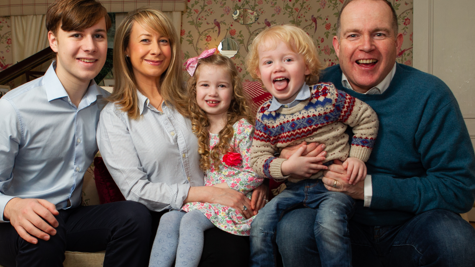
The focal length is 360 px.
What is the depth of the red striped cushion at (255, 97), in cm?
174.8
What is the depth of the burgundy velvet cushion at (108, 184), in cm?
154.4
